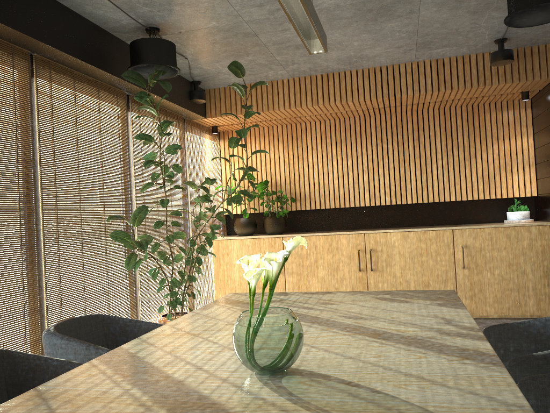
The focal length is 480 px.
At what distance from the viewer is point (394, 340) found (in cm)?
230

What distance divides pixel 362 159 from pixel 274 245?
2032 mm

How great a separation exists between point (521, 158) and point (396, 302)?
4.87m

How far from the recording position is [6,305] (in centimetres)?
364

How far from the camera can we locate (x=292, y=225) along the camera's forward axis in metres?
8.07

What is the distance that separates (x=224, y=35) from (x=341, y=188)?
3436 millimetres

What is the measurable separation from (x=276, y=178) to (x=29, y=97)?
4672mm

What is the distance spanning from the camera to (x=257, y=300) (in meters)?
3.64

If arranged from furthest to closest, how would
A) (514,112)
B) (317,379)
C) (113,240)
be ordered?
(514,112) → (113,240) → (317,379)

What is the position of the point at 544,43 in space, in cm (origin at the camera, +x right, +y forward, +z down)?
(331, 586, -200)

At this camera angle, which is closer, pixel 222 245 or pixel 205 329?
pixel 205 329

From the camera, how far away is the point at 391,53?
5.91 metres

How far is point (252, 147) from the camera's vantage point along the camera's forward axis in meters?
8.06

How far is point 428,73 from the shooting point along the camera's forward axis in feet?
20.5

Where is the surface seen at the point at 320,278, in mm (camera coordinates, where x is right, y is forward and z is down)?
(688, 7136, 1082)

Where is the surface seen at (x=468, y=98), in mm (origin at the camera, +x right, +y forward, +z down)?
(2749, 6764, -1537)

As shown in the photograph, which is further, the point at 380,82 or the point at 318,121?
the point at 318,121

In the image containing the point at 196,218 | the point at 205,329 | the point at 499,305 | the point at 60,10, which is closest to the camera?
the point at 205,329

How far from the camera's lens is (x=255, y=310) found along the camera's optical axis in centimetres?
206

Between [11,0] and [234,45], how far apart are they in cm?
236

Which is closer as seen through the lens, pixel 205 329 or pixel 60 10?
pixel 205 329

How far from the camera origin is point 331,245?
279 inches

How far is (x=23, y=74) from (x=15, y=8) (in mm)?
553
